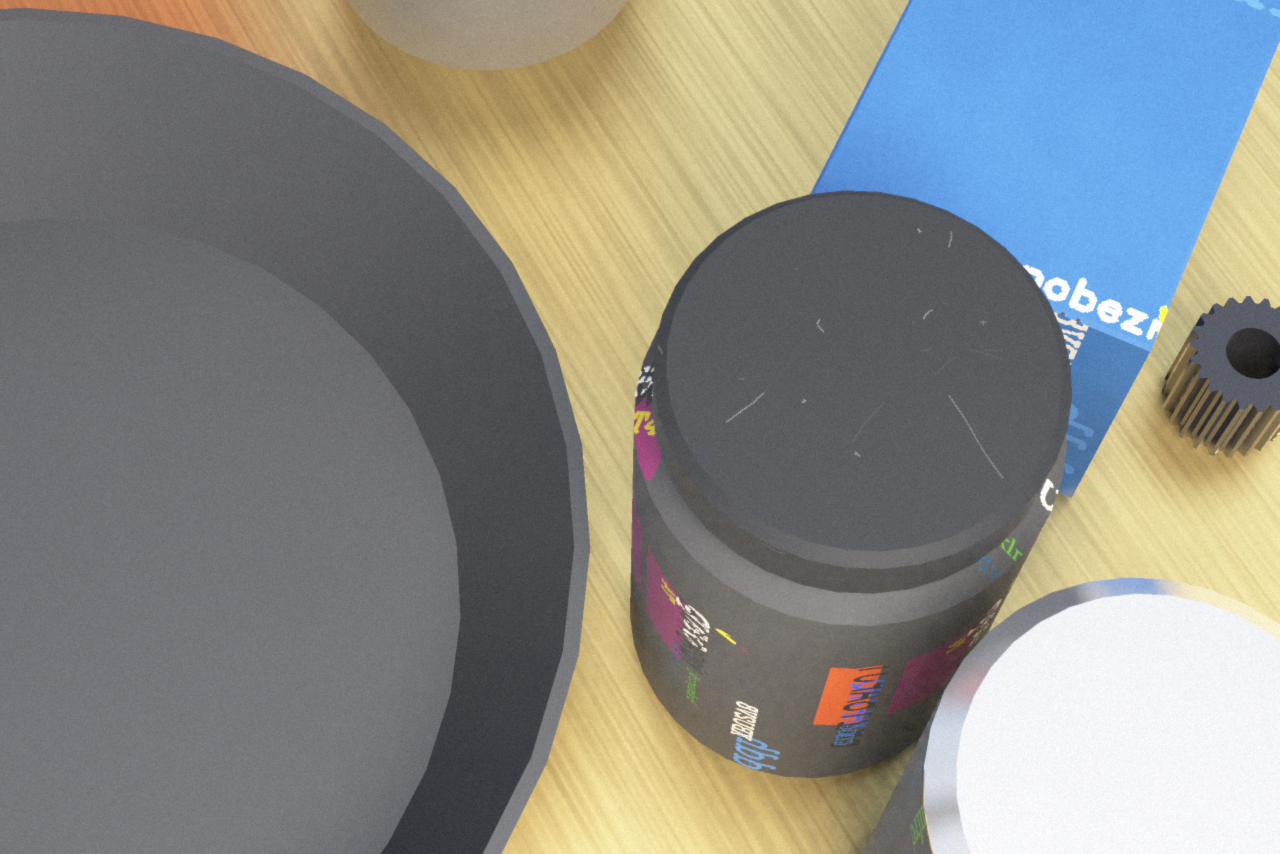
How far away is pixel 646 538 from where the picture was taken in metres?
0.35

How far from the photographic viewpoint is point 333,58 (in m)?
0.48

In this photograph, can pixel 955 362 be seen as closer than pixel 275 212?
Yes

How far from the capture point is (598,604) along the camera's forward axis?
425 mm

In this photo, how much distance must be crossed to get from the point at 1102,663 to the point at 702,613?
0.07m

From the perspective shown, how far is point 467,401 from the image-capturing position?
0.42 meters

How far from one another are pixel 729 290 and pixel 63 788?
17.8 cm

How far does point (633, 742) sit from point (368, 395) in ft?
0.31

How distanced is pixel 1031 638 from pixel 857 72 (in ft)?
0.71

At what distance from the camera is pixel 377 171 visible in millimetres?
421

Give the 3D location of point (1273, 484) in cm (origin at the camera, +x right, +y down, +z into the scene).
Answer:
(13.5, 1.2, 43.7)

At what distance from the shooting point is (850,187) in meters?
0.38

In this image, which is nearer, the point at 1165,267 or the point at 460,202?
the point at 1165,267

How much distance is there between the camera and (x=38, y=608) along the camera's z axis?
41.9 cm

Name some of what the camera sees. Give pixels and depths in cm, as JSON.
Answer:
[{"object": "jar", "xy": [837, 475], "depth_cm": 30.7}]

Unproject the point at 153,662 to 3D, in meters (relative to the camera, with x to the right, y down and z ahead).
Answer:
(-0.098, 0.048, 0.414)

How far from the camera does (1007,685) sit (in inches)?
11.48

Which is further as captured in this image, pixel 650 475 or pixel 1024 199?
pixel 1024 199
